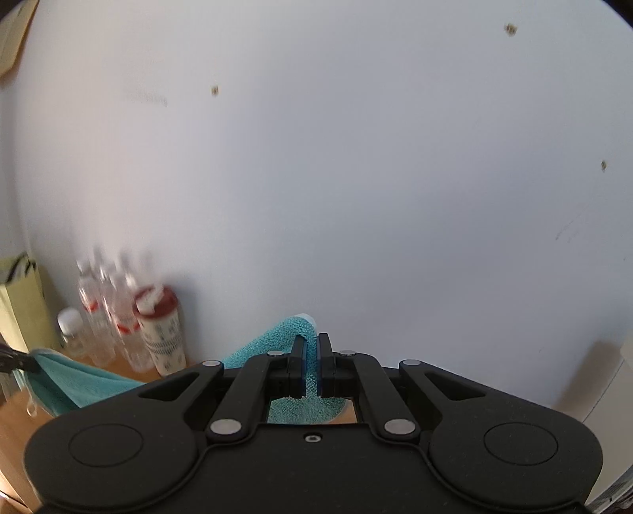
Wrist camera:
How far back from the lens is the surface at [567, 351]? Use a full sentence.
The surface at [567, 351] has a depth from the camera of 39.1 cm.
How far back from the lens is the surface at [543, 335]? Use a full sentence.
The surface at [543, 335] has a depth from the camera of 39.0 cm.
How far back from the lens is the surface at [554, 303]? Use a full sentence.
The surface at [554, 303] has a depth from the camera of 36.2 cm.
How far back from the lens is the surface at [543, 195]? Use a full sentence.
The surface at [543, 195] has a depth from the camera of 30.1 cm.
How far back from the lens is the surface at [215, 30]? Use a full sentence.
The surface at [215, 30] has a depth from the camera of 29.0 cm.
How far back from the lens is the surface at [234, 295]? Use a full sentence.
The surface at [234, 295] has a depth from the camera of 46.1 cm.
